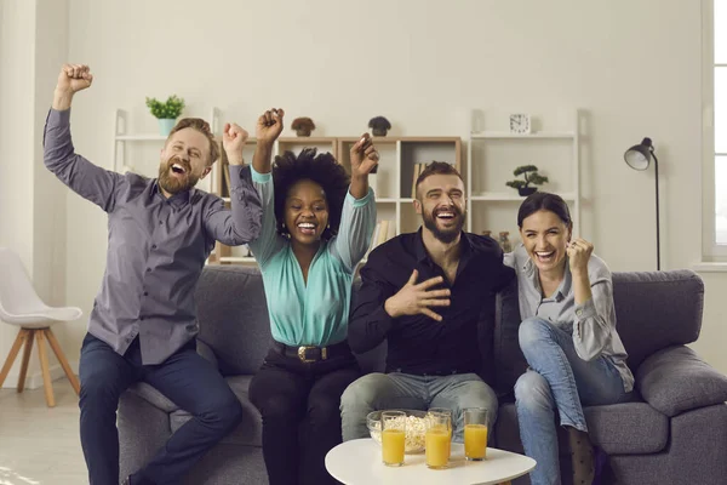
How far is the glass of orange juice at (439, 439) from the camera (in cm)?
179.3
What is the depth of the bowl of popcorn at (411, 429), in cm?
189.0
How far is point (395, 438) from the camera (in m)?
1.812
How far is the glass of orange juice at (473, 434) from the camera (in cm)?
185.8
